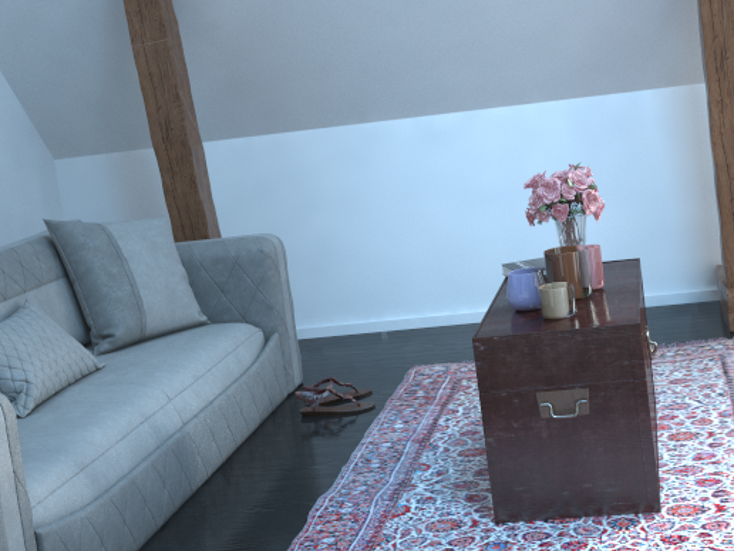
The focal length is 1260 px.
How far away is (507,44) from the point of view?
5.21 m

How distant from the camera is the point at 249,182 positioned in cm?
580

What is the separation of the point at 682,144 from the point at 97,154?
8.75 feet

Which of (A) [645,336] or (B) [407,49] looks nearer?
(A) [645,336]

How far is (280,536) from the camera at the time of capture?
3427mm

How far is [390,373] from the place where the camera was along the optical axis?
4992 millimetres

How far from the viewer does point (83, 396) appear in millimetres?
3829

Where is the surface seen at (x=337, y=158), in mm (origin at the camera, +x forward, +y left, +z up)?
(5693, 130, 527)

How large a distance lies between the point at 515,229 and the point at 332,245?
842 mm

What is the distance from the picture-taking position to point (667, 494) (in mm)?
3285

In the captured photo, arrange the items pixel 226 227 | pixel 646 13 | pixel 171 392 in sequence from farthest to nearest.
pixel 226 227 > pixel 646 13 > pixel 171 392

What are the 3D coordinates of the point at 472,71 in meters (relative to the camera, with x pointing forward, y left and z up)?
(5.34, -0.45, 0.87)

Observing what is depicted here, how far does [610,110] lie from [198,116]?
183cm

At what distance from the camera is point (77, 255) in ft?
14.7

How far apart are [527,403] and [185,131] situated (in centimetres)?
241

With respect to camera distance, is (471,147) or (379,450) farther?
(471,147)

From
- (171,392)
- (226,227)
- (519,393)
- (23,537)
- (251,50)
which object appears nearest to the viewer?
(23,537)

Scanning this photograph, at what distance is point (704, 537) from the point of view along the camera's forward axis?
298 cm

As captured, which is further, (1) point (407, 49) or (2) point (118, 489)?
(1) point (407, 49)

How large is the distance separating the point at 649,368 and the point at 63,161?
3291mm

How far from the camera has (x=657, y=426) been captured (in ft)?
12.6

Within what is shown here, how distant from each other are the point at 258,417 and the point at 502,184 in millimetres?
1704

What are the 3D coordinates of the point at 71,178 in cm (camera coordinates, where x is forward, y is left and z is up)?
(598, 137, 45)
